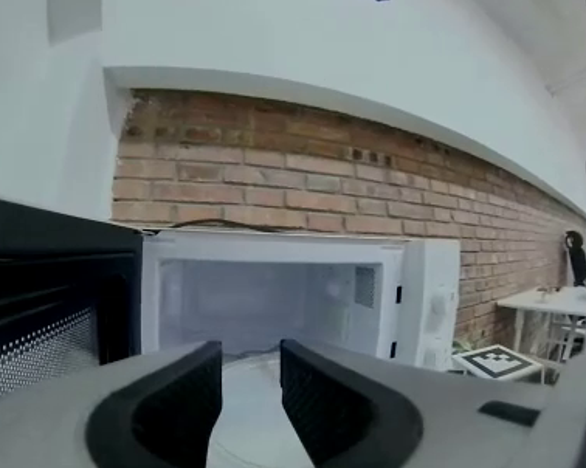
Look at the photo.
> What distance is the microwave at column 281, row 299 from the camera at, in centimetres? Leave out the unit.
53.5
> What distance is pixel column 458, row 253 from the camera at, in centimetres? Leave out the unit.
31.6
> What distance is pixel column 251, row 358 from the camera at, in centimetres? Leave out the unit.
36.6
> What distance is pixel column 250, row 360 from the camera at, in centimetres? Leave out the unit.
36.1
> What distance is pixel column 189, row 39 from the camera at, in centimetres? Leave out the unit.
42.5
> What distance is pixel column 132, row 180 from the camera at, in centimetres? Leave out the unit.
51.3
